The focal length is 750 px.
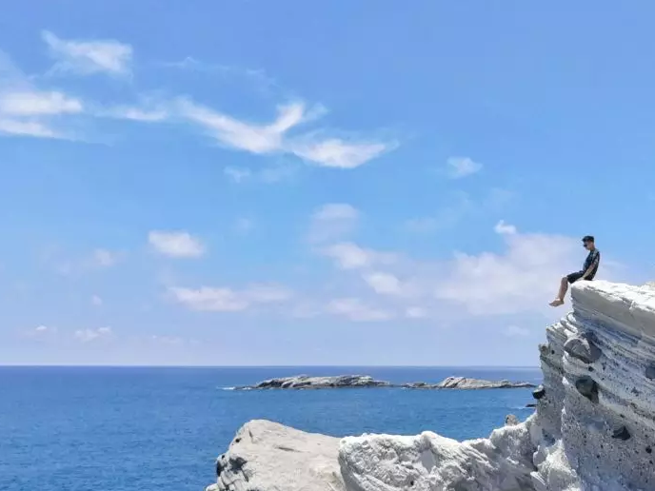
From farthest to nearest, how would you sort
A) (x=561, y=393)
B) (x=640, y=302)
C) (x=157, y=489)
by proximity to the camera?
1. (x=157, y=489)
2. (x=561, y=393)
3. (x=640, y=302)

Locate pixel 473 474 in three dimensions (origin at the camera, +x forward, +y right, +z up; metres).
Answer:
(19.11, 3.77, -5.91)

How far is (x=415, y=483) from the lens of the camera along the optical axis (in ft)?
66.2

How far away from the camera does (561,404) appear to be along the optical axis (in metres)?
17.0

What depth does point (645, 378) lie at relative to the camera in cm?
1376

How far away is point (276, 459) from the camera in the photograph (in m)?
47.1

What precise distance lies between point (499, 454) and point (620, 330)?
5638 millimetres

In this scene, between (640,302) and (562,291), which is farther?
(562,291)

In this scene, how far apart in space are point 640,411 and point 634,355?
1057 millimetres

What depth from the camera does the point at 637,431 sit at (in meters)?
14.2

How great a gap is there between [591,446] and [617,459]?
69cm

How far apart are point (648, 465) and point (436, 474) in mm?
6722

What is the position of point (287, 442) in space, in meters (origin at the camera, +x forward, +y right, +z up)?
(51.13, -2.69, -13.55)

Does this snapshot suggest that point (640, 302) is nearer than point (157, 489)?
Yes

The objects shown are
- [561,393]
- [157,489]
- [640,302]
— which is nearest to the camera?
[640,302]

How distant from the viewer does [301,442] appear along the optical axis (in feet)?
170

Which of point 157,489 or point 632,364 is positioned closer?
point 632,364

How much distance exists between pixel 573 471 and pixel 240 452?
3545 cm

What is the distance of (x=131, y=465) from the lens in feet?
261

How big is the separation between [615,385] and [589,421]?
1.28m

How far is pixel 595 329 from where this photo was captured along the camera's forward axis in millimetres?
15250

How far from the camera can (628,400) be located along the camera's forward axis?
1418cm

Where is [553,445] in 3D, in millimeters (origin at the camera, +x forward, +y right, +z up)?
(16636, 5084, -4508)
